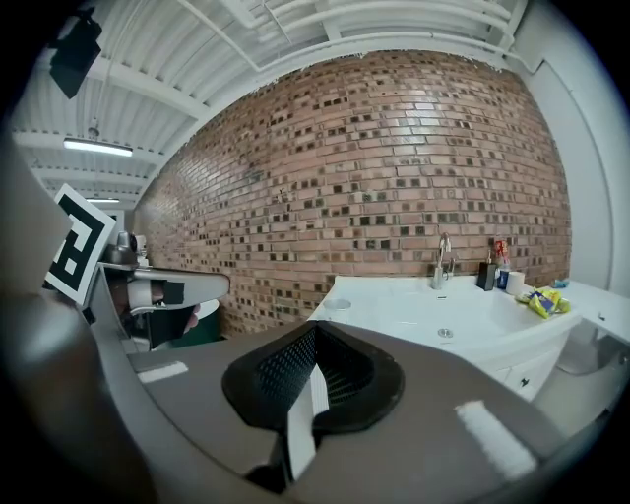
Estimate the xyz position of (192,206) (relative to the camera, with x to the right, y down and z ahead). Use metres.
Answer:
(-1.320, -0.450, 1.274)

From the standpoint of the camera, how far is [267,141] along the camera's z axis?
35.48 inches

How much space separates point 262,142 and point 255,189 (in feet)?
1.216

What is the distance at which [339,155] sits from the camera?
0.743 m

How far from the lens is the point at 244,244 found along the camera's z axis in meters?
1.020

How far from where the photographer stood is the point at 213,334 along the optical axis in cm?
102.3

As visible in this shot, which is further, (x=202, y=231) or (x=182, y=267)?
(x=182, y=267)

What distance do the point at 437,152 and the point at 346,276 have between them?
2.731 ft

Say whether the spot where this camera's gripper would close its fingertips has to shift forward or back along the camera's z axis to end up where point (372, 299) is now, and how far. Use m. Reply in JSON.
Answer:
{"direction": "forward", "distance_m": 0.495}

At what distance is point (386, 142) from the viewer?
2.130 feet

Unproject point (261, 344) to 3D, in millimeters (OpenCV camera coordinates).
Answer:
(-29, 50, 67)

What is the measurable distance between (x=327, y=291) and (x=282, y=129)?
3.684ft

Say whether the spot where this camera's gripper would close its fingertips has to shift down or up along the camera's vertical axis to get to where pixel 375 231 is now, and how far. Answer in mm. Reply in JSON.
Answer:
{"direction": "up", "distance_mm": 137}

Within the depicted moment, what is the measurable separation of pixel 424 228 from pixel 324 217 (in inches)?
20.62

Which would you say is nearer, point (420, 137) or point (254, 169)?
point (420, 137)

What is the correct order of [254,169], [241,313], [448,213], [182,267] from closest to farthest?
[448,213]
[254,169]
[241,313]
[182,267]

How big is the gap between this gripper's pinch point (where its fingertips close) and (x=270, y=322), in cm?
107.7

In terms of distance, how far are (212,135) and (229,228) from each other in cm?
113.1

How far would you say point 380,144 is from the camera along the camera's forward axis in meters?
0.661

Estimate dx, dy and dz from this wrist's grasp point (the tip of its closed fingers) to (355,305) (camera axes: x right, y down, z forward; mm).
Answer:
(172, 186, 477)

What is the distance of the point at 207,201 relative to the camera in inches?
45.91

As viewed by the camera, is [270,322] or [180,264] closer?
[270,322]

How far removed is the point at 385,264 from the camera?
2.330 feet

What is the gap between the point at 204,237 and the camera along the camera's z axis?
120.9 cm

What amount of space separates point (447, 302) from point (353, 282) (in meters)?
0.440

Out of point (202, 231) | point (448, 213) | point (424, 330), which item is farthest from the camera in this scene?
point (202, 231)

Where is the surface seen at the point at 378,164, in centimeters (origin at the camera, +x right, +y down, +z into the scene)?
(32.3, -43.5, 67.8)
